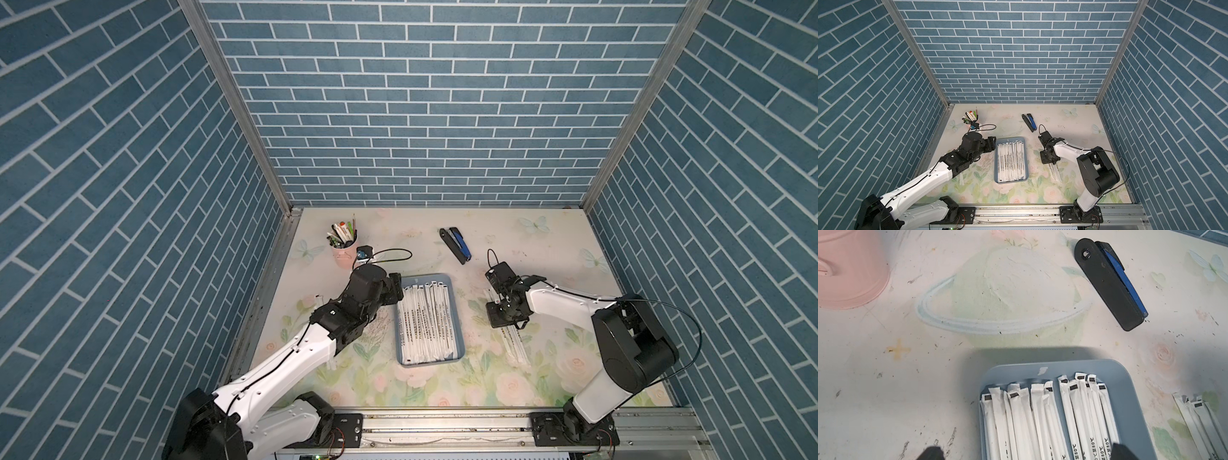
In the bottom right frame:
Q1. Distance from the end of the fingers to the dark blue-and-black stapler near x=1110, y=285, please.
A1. Roughly 0.329 m

